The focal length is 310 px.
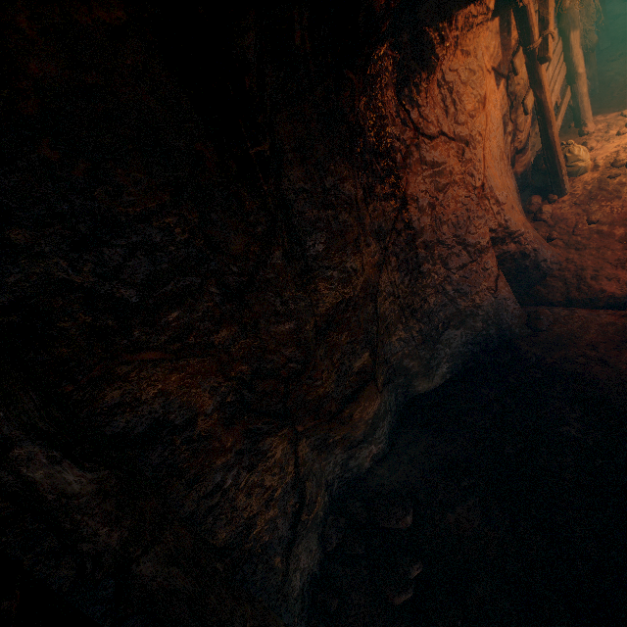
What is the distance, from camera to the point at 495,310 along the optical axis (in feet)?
16.1

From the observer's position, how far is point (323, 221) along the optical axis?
2.67 meters

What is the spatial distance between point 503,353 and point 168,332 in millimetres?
4660

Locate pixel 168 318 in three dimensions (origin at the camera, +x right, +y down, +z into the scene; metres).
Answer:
(-0.93, 0.03, 2.01)

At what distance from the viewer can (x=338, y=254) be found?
282 centimetres

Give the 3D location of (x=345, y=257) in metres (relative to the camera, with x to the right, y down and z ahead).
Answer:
(0.29, -0.52, 2.88)

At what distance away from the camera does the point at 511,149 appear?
6578 mm

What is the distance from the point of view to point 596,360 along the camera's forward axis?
4109mm

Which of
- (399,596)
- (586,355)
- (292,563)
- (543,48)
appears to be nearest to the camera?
(399,596)

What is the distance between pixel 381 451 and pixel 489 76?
19.0 ft

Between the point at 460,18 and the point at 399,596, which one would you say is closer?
the point at 399,596

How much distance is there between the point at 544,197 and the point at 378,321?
19.7ft

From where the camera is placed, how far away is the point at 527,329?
16.2 feet

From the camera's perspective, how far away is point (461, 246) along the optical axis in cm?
464

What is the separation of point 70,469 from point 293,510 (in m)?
2.50

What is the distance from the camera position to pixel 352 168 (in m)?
2.69

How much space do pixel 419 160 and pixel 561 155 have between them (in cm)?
446

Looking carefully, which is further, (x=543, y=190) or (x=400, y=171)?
(x=543, y=190)

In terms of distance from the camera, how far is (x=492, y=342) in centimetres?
499

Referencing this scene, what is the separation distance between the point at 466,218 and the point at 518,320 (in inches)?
72.5

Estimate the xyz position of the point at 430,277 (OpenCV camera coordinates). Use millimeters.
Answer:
(1672, -511, 4477)

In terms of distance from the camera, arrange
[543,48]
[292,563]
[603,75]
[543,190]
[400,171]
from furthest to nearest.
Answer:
[603,75] → [543,190] → [543,48] → [400,171] → [292,563]

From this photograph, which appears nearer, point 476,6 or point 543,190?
point 476,6
